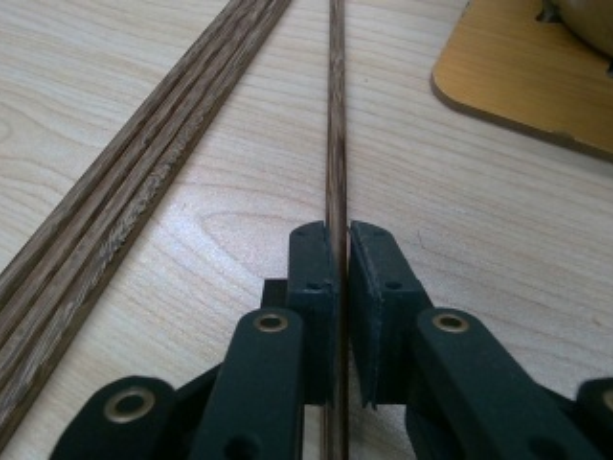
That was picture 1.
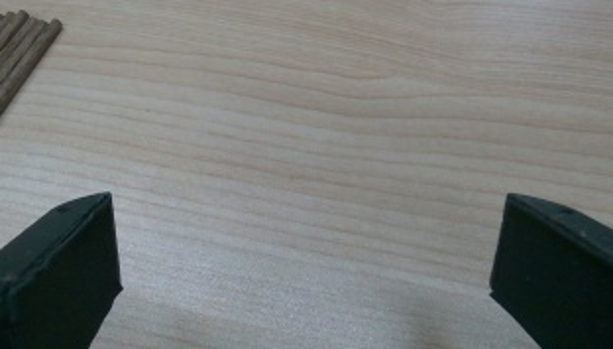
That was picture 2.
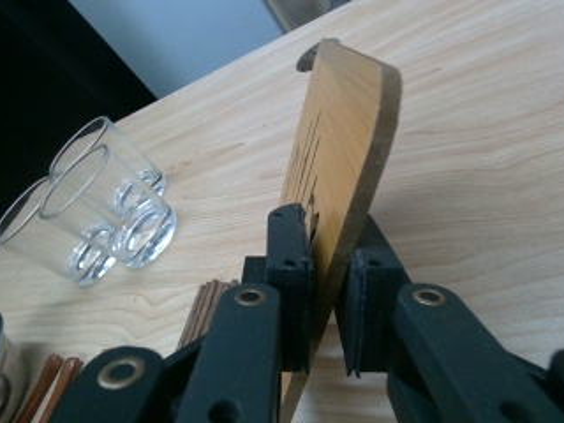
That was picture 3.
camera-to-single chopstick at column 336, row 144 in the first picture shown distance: 0.13 m
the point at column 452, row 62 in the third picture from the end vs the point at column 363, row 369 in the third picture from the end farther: the point at column 452, row 62 in the third picture from the end
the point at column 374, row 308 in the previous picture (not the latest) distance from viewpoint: 0.12 m
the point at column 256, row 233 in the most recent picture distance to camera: 0.27 m
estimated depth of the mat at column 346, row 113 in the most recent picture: 0.09 m
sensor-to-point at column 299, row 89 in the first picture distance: 0.14 m
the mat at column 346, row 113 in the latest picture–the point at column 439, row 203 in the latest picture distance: 0.13 m
